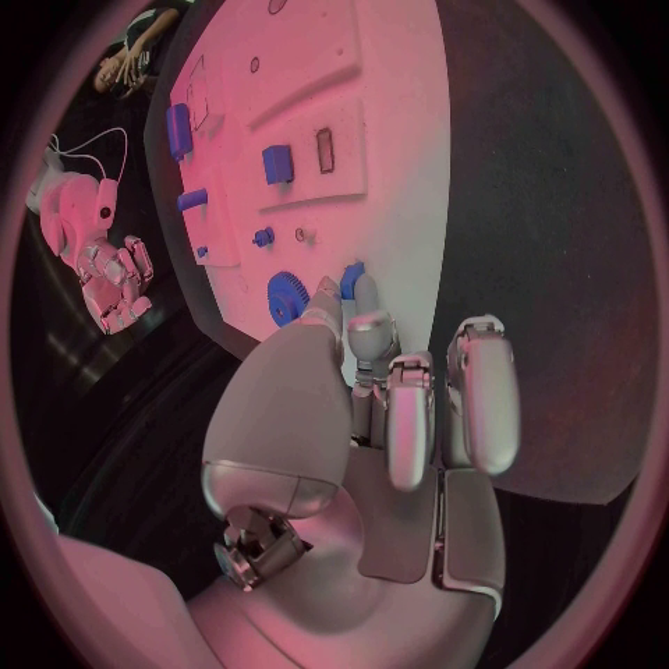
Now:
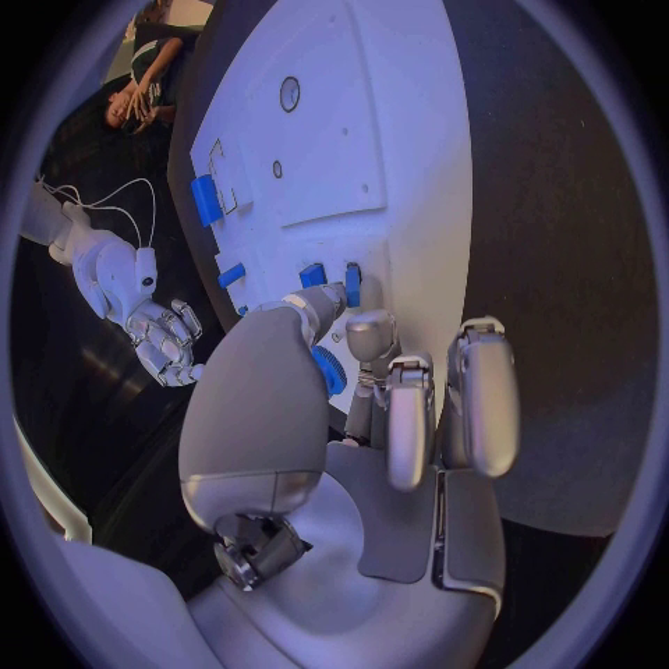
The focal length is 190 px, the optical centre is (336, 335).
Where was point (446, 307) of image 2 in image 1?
[438, 171]
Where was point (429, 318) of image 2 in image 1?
[418, 188]
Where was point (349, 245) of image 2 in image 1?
[321, 118]
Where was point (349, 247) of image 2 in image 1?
[321, 120]
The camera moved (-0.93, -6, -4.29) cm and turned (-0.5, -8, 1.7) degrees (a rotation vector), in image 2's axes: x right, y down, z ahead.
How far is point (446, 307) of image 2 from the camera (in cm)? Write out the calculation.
Match in image 1: (438, 171)
Lens distortion: too large to triangulate
Depth by eye: about 11.4 cm
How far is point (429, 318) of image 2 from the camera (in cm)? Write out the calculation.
Match in image 1: (418, 188)
Lens distortion: too large to triangulate
Depth by eye: about 12.5 cm
